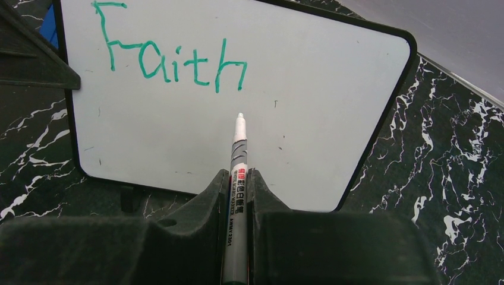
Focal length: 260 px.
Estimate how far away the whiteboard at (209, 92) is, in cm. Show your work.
Real size ≈ 28.1 cm
Edges: (77, 73), (382, 119)
Size in pixels = √((382 - 77)² + (119 - 73)²) = 308 px
Distance from the camera = focal length · real size / size in pixels = 260 · 28.1 / 308 = 23.7 cm
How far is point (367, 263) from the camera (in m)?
0.029
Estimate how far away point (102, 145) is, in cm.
26.4
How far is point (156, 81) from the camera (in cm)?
22.8
